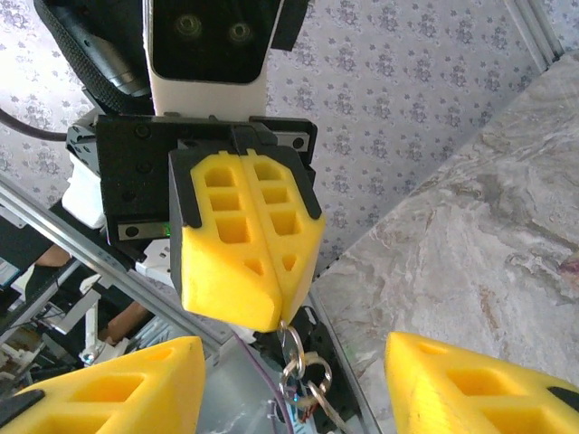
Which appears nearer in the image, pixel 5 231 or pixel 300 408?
pixel 300 408

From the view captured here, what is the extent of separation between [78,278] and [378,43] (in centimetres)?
85.1

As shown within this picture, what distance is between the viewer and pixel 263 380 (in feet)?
2.14

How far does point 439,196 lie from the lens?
0.68 m

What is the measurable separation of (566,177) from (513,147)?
0.14m

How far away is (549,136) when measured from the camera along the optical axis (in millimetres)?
584

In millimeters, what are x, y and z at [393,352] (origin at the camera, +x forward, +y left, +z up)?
(87, -25, -33)

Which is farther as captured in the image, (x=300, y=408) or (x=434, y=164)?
(x=434, y=164)

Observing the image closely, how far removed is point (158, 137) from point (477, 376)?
0.13 m

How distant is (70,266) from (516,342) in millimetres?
871

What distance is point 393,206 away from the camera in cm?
85.0

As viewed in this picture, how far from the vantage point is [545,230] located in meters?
0.47

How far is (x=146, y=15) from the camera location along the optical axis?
11.7 centimetres

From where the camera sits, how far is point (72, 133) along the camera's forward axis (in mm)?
253

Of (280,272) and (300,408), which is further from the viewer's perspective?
(300,408)

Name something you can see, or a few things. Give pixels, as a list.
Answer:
- key [289,339]

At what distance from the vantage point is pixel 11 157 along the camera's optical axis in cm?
68.1

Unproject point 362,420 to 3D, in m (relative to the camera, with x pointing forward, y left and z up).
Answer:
(0.462, -0.094, -0.269)
